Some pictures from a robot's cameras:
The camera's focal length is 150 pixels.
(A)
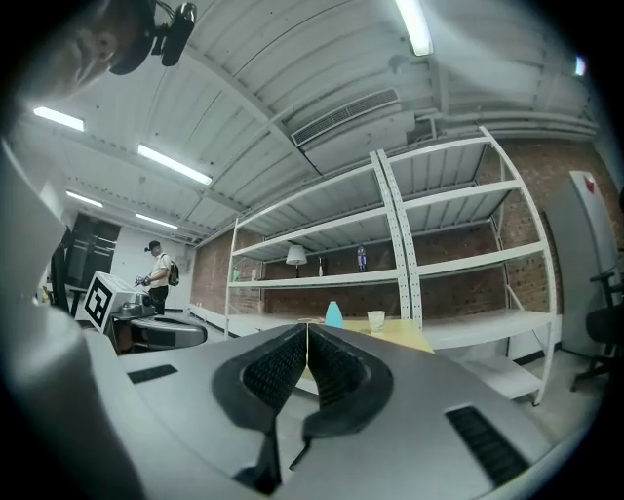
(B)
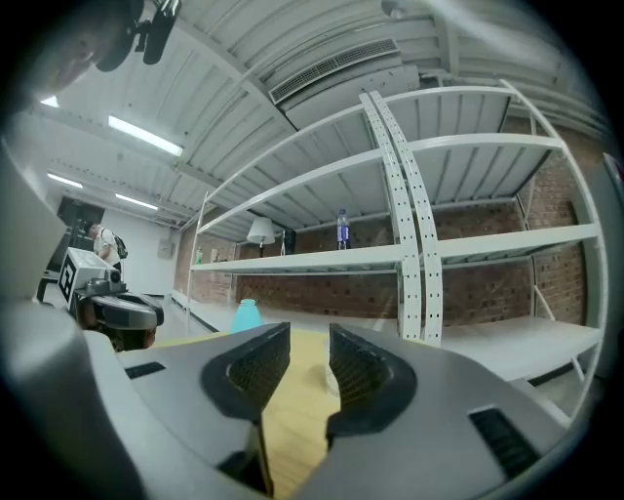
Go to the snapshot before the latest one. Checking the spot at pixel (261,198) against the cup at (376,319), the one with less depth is the cup at (376,319).
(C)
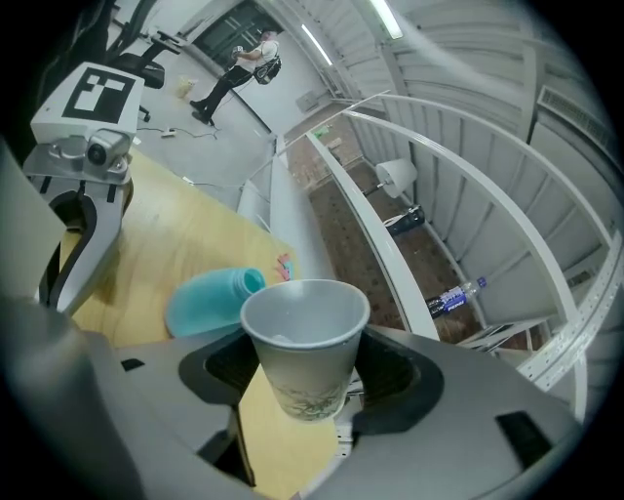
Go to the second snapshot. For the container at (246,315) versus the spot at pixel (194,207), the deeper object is the spot at pixel (194,207).
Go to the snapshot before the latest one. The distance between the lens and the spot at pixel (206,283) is 8 ft.
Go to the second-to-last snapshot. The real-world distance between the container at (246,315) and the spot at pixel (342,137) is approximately 4 ft.
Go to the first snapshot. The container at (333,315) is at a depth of 2 ft.
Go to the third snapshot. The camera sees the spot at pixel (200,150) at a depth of 4 ft.
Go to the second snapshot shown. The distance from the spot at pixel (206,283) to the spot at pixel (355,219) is 9 ft.
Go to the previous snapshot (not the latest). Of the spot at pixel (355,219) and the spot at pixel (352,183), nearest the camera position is the spot at pixel (352,183).
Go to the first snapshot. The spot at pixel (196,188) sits 7 ft from the camera.
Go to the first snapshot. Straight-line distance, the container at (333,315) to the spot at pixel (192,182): 11 ft.
